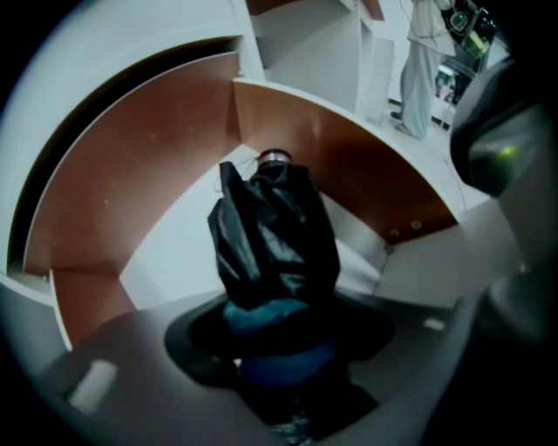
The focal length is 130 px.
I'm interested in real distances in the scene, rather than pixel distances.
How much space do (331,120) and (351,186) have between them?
0.230 feet

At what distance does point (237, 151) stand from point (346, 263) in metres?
0.210

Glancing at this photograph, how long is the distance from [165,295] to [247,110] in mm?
225

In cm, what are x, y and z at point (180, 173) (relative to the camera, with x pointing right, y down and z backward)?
(-11.5, -5.7, -12.7)

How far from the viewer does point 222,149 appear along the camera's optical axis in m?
0.157

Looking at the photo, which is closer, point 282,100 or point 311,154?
point 282,100

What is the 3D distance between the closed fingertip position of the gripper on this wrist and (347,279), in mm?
77

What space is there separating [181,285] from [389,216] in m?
0.235

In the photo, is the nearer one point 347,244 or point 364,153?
point 364,153

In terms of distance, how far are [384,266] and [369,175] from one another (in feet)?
0.398

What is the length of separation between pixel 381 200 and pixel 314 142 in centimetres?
9.1

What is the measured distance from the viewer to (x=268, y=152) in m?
0.119

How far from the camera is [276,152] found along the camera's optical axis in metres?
0.119

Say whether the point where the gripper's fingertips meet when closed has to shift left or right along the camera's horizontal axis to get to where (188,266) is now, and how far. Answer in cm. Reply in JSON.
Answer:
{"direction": "left", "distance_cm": 10.3}

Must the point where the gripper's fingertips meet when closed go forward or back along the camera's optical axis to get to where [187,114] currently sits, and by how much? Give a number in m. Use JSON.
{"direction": "back", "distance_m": 0.022}

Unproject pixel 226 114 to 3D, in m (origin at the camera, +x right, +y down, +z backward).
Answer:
(-0.063, -0.128, -0.122)

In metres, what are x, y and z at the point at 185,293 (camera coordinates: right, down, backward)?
(-0.097, 0.073, -0.108)

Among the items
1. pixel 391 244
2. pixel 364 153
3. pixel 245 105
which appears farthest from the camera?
pixel 391 244

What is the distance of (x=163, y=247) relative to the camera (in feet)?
0.390

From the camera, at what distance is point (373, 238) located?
0.504 ft

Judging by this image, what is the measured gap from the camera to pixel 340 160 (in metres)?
0.113

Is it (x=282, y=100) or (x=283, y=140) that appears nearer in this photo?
(x=282, y=100)

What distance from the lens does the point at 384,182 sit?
3.88 inches

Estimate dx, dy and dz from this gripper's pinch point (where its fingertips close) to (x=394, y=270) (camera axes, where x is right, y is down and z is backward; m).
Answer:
(0.127, 0.003, -0.011)

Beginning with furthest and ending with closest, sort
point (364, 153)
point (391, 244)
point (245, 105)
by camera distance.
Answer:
point (391, 244)
point (245, 105)
point (364, 153)

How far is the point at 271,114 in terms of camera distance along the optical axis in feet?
0.367

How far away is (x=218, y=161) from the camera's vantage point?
16.5cm
